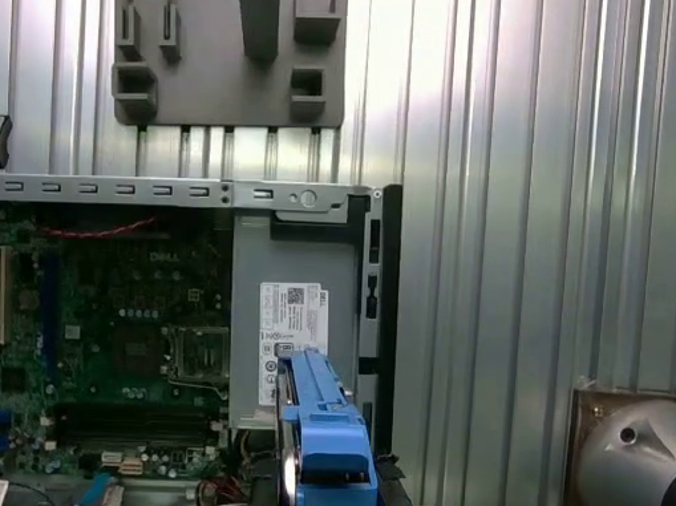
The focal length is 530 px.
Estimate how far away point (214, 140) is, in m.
0.48
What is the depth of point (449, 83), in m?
0.48
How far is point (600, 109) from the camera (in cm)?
48.6
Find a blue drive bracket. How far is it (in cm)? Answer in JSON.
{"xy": [339, 481], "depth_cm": 13.5}
